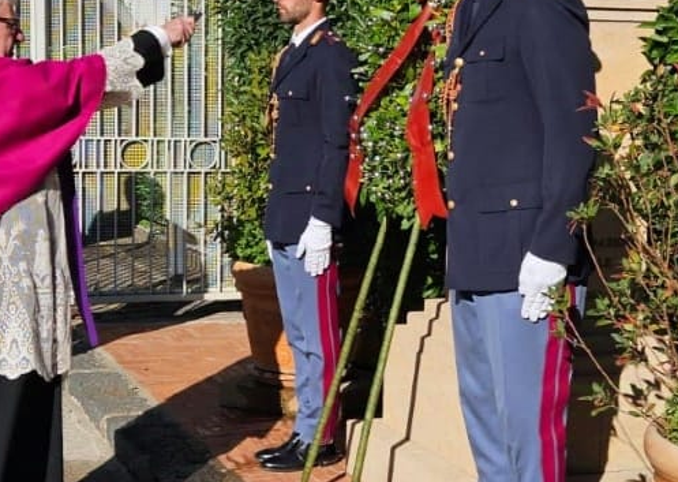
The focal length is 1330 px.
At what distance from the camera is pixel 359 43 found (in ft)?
17.9

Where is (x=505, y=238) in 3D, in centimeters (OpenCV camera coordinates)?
(46, -1, 371)

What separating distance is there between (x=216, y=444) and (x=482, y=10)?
2.77 metres

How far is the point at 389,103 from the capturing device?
5.14 m

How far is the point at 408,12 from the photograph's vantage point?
5.22 metres

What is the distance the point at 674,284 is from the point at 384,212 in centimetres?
211

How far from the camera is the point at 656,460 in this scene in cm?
342

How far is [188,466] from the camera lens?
5422 millimetres

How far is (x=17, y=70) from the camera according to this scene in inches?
159

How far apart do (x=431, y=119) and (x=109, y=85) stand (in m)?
1.20

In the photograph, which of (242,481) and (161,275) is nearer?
(242,481)

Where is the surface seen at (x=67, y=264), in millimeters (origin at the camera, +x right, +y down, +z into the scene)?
(-890, 76, 4345)

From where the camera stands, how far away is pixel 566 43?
3.62m

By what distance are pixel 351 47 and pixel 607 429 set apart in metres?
1.97

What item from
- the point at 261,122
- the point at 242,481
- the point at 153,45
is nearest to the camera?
the point at 153,45

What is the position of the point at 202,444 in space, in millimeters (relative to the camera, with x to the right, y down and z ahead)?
(-595, 885, 5821)

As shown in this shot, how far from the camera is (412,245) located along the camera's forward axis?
14.9 ft

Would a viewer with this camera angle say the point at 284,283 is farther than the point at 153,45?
Yes

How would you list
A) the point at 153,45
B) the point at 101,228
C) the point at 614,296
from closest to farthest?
the point at 614,296 → the point at 153,45 → the point at 101,228

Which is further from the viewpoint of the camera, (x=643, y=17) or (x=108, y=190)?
(x=108, y=190)

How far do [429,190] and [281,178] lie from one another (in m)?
1.33

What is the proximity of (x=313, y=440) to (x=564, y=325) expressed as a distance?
1.91 meters

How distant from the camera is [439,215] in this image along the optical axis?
4369 millimetres
